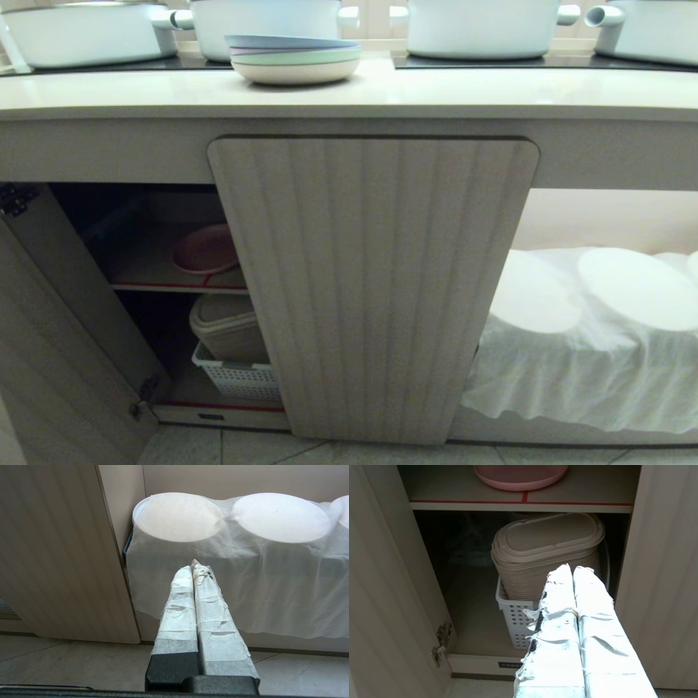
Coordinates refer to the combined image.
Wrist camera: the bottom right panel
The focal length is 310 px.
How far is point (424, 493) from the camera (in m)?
0.60
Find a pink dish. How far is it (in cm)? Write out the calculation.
Location: (521, 467)
Edges: (473, 468), (568, 468)
Apparent span = 568 − 473 = 95 px
Real span ≈ 19.2 cm
Depth = focal length × real span / apparent span = 310 × 19.2 / 95 = 62.7 cm
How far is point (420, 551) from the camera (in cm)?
61.3
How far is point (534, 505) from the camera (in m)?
0.57
